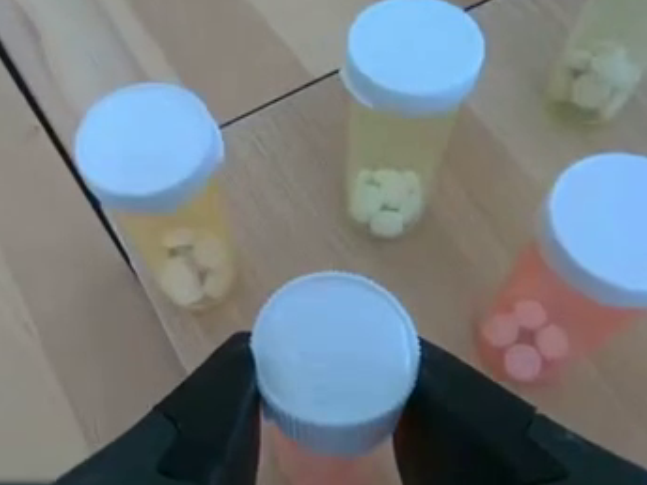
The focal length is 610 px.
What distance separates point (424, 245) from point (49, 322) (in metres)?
0.13

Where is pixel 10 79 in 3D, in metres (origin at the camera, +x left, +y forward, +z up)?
(0.137, 0.255, 0.071)

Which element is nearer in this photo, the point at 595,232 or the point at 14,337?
the point at 595,232

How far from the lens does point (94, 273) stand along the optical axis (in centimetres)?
21.1

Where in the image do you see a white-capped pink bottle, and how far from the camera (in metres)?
(331, 382), 0.088 metres

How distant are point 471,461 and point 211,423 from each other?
3.1cm

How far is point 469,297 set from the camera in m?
0.16

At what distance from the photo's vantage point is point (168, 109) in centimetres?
11.2

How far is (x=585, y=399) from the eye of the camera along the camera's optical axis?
0.15 m

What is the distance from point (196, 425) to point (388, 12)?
88mm

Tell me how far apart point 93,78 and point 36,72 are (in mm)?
27

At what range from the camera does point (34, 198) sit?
226 millimetres

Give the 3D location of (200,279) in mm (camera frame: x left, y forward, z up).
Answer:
(31, 149, -9)

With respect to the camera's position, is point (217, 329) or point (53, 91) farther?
point (53, 91)

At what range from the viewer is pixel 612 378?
14.9cm

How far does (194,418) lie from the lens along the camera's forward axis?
0.237 feet

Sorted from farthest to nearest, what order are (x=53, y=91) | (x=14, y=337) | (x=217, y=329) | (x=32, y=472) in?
(x=53, y=91) → (x=14, y=337) → (x=32, y=472) → (x=217, y=329)

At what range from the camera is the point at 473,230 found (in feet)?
0.55
